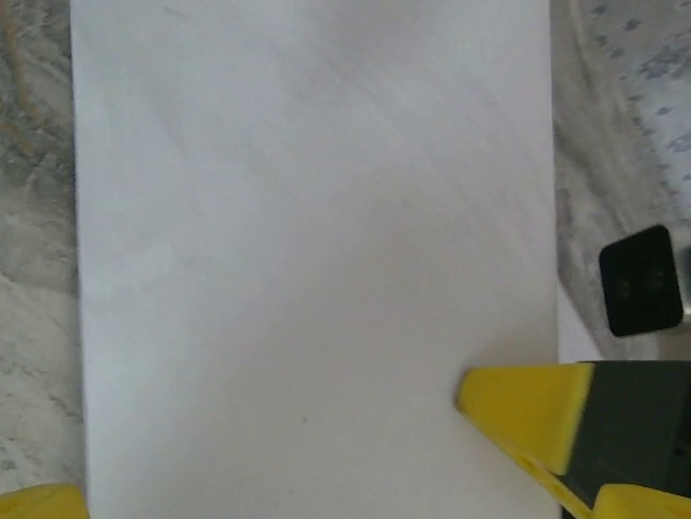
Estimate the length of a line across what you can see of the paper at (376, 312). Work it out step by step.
Physical size ≈ 15.8 cm
Endpoints: (82, 321), (553, 307)
Size in the image = √((553 - 82)² + (321 - 307)²) = 471 px
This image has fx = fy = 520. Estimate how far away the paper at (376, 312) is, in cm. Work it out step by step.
Depth = focal length × physical size / size in the image = 520 × 15.8 / 471 = 17.4 cm
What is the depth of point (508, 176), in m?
0.187
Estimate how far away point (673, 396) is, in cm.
15.6
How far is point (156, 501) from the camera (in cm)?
15.6
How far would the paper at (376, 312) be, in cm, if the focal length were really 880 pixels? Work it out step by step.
Depth = focal length × physical size / size in the image = 880 × 15.8 / 471 = 29.5 cm
